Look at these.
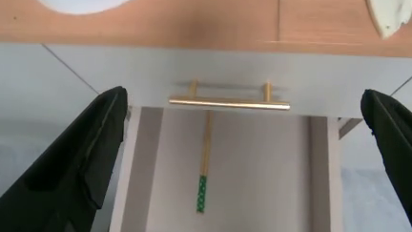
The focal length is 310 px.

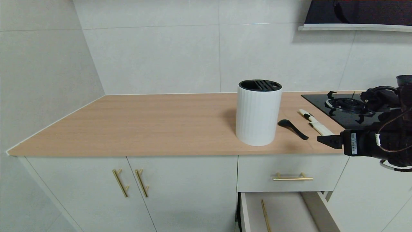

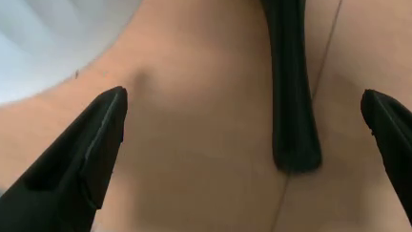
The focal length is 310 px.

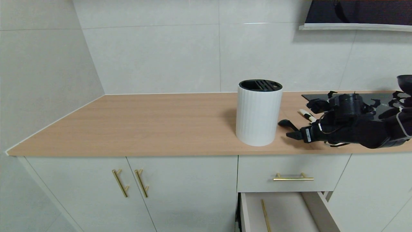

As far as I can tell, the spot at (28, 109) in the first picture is 47 cm from the camera.
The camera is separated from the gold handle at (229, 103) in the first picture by 38 cm.
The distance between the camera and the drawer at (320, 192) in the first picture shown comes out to 53 cm.
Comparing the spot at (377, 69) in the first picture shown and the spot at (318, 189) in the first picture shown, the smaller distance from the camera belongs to the spot at (377, 69) in the first picture shown.
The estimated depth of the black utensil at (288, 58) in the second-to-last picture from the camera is 16 cm.
